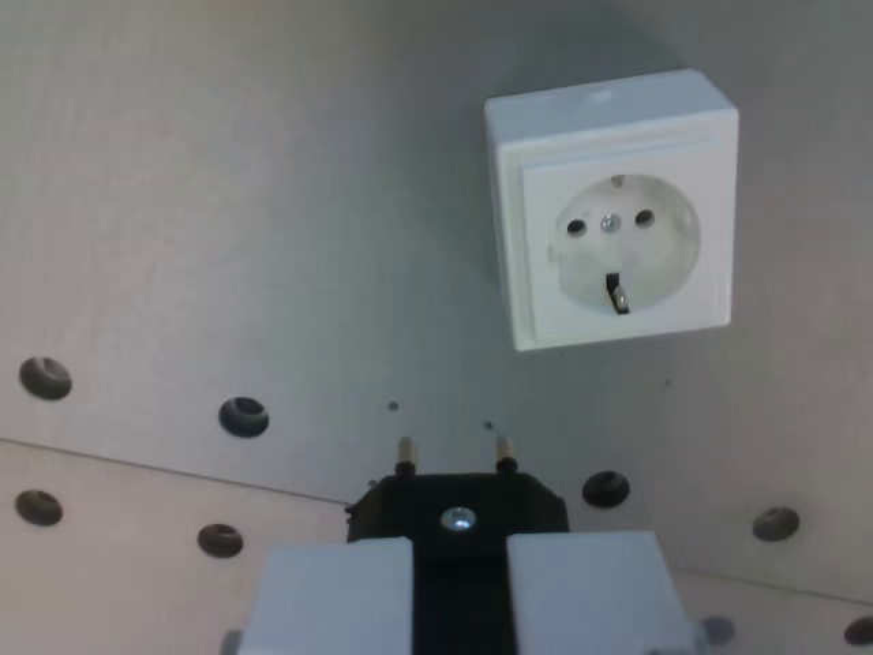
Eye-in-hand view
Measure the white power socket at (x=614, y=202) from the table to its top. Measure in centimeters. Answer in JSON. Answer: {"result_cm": 5.2}
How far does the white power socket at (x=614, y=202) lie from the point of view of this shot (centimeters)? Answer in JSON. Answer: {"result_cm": 22.9}
